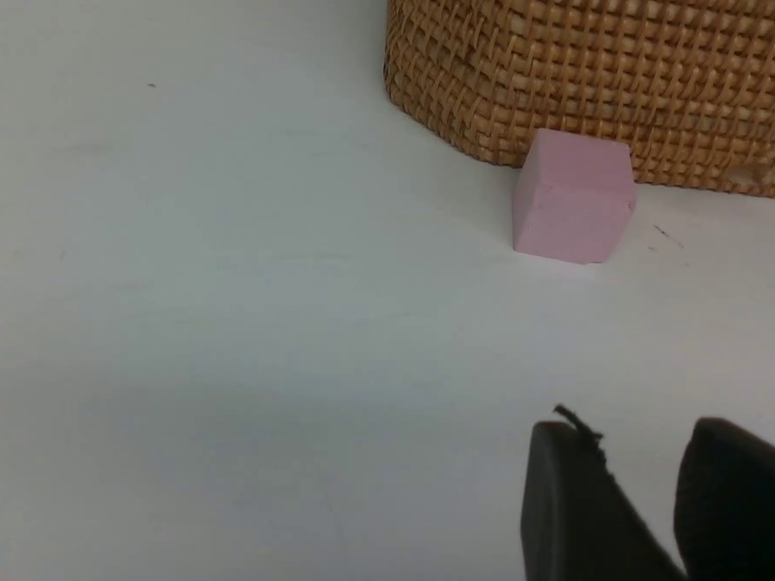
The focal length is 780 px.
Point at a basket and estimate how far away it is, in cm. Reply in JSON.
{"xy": [638, 45], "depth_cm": 28.9}
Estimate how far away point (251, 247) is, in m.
0.29
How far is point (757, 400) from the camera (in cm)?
27.6
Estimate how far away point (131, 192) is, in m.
0.31
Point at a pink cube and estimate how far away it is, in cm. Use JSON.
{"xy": [574, 197], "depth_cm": 28.2}
